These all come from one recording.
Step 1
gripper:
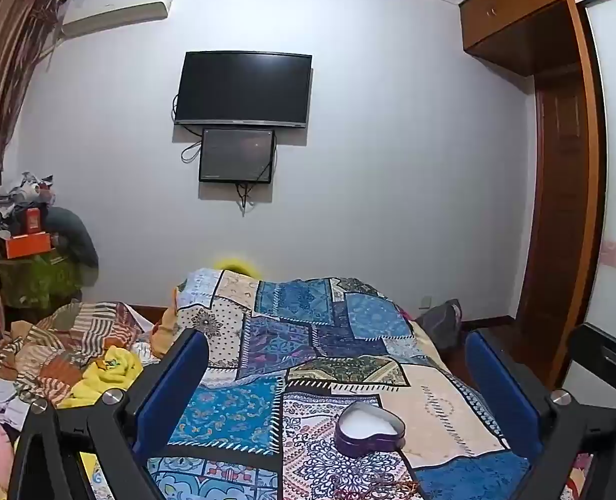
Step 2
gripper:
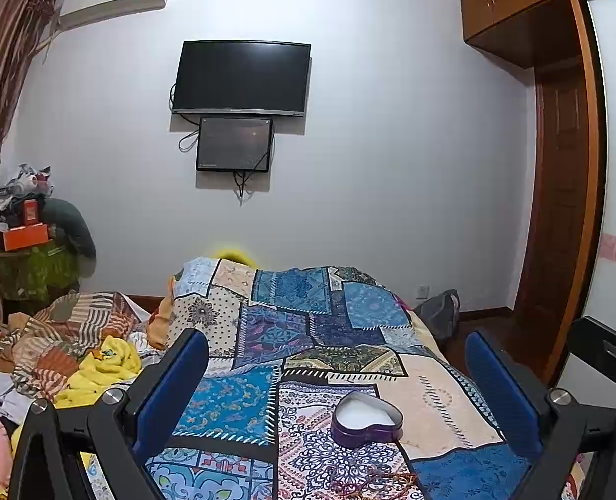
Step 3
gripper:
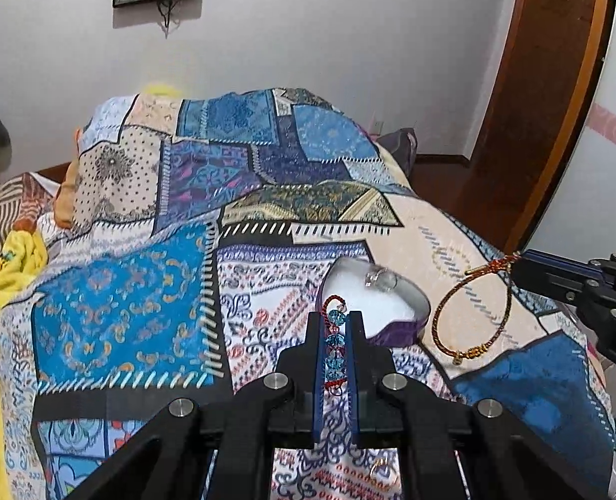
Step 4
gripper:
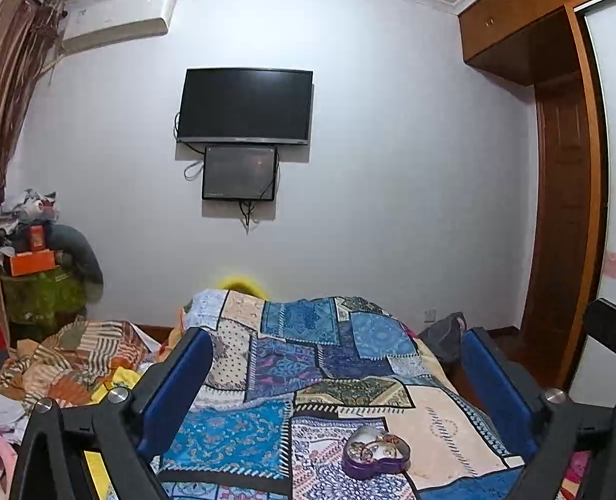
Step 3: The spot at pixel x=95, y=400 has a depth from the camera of 0.6ft.
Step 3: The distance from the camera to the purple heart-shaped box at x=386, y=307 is 0.9ft.
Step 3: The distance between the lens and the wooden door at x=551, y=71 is 3.8ft.
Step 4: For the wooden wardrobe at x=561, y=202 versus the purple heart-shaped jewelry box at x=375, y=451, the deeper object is the wooden wardrobe.
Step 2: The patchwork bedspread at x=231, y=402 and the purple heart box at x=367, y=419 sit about 0.7ft from each other.
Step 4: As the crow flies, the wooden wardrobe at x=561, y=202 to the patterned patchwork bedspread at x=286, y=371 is 6.7ft.
